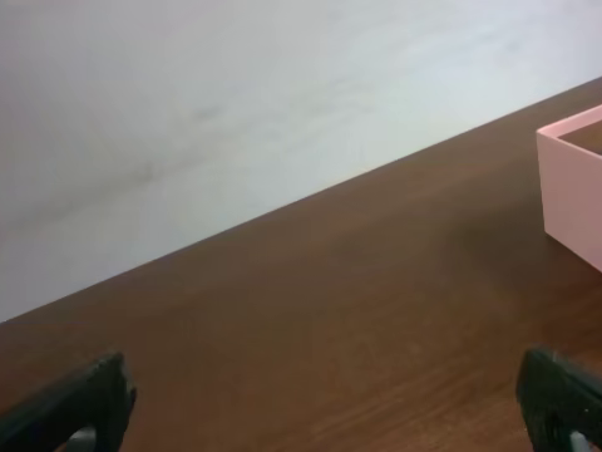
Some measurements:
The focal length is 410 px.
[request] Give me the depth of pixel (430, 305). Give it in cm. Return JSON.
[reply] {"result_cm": 34}
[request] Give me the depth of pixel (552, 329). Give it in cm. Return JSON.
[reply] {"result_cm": 28}
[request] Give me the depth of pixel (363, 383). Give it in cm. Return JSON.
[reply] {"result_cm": 30}
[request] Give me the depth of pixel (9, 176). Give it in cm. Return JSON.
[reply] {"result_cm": 58}
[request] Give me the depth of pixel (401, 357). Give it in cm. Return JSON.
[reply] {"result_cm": 31}
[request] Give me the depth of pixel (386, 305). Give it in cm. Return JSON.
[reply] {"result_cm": 37}
